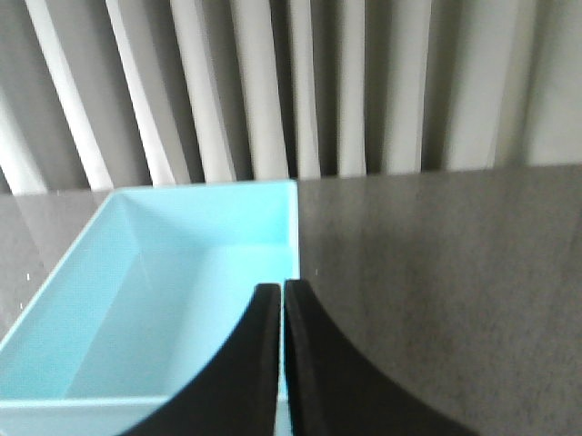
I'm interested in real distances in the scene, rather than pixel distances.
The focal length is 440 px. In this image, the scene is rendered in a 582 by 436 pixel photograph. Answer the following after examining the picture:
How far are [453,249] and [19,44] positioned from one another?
0.714m

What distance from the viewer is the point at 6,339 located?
0.361 meters

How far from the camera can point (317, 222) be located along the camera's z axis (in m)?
0.661

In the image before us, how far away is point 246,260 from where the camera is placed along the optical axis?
1.938 feet

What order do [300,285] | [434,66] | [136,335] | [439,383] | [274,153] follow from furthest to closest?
1. [274,153]
2. [434,66]
3. [136,335]
4. [439,383]
5. [300,285]

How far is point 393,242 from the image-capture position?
1.995ft

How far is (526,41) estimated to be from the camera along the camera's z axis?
662 millimetres

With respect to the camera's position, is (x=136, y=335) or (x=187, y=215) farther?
(x=187, y=215)

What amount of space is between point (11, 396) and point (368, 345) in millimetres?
320

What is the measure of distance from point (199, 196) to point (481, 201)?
41.8 cm

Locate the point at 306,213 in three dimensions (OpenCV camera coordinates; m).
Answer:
(0.022, 0.023, 0.686)

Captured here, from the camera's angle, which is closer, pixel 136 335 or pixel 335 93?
pixel 136 335

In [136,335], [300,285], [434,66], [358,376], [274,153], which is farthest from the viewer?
[274,153]

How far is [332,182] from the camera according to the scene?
30.15 inches

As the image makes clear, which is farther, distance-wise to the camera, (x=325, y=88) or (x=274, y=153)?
(x=274, y=153)

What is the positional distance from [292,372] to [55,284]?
0.411 metres

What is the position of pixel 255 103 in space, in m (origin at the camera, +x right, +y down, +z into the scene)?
(-0.058, -0.151, 0.710)

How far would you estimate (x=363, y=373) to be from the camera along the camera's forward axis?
0.072 metres

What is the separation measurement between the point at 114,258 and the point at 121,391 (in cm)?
17.3

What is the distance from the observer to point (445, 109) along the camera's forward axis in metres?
0.725

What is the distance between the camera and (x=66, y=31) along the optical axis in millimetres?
663

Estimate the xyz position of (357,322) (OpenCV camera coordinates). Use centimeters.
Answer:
(7.3, 13.6, 49.0)

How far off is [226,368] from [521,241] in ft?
1.979
